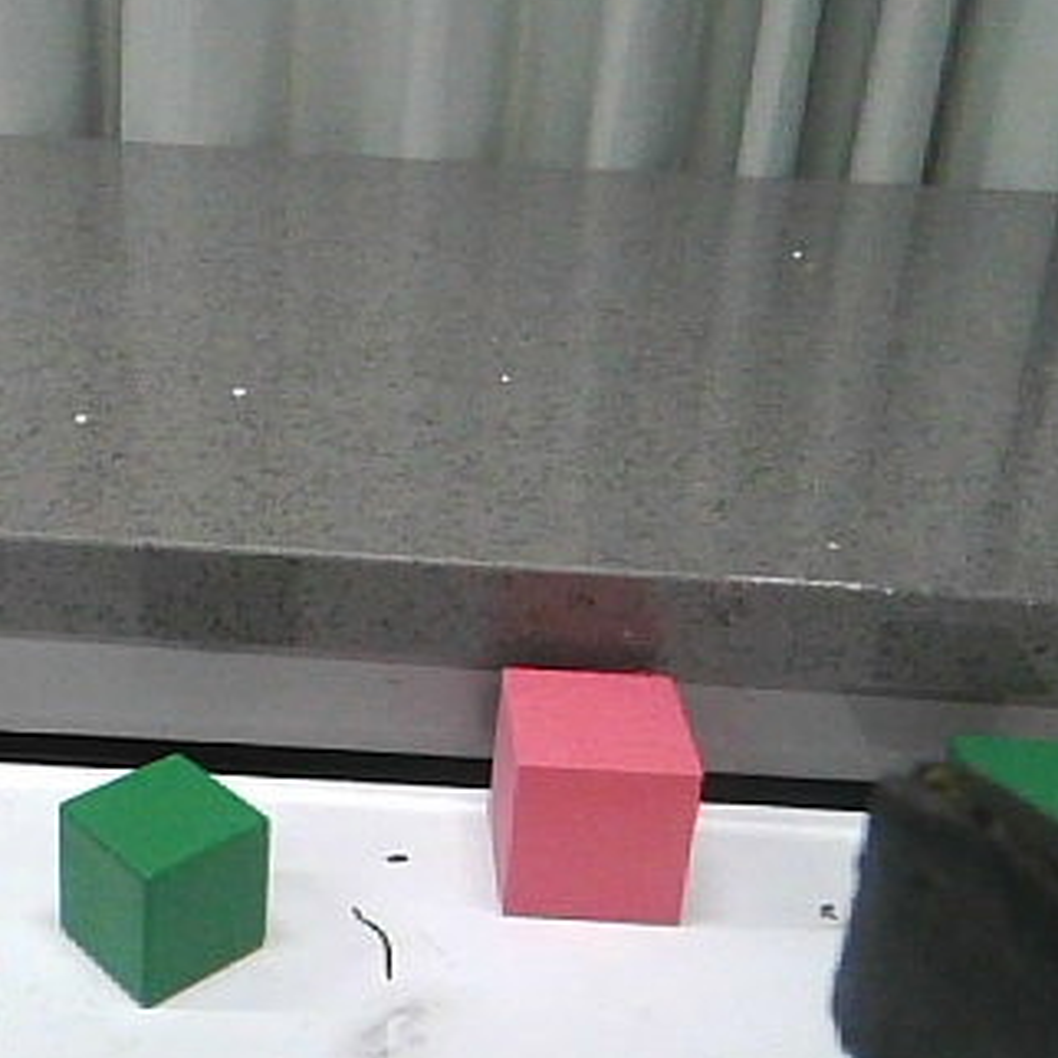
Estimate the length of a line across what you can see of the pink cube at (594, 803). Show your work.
Physical size ≈ 8.1 cm
Edges: (587, 919), (603, 676)
Size in pixels = sqrt((603 - 587)^2 + (919 - 676)^2) = 244 px
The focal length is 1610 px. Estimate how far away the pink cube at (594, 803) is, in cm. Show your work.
Distance from the camera = focal length * physical size / size in pixels = 1610 * 8.1 / 244 = 53.4 cm
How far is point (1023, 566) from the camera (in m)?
0.585
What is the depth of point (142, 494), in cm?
60.1
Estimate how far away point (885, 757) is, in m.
0.592
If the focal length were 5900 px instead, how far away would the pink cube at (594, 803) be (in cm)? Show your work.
Distance from the camera = focal length * physical size / size in pixels = 5900 * 8.1 / 244 = 195.9 cm
